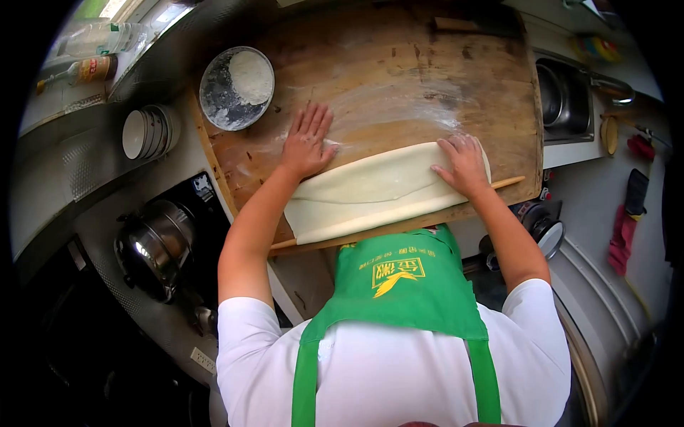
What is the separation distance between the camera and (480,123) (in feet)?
1.47

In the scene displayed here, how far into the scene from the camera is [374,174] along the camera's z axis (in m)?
0.53

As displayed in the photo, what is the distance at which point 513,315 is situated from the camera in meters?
0.20

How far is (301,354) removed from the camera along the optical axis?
0.710 feet

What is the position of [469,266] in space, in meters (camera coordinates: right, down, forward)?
(0.882, 0.389, 1.350)

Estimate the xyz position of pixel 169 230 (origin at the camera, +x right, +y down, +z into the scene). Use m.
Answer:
(-0.537, 0.057, 0.510)

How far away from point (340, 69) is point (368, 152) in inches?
8.11

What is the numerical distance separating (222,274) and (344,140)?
14.84 inches

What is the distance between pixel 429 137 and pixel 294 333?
480 millimetres

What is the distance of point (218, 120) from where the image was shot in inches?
16.26

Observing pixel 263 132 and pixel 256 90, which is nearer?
pixel 256 90

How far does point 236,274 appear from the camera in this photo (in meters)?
0.31

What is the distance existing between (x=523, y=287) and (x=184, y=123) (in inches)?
35.68

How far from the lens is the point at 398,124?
1.527 feet

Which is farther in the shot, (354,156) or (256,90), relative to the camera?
(354,156)

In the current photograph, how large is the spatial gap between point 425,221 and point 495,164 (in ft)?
0.88

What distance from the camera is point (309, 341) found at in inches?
9.13

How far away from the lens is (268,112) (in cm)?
46.0

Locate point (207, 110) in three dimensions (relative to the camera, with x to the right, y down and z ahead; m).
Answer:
(-0.318, -0.235, 0.394)

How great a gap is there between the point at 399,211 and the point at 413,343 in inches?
15.64
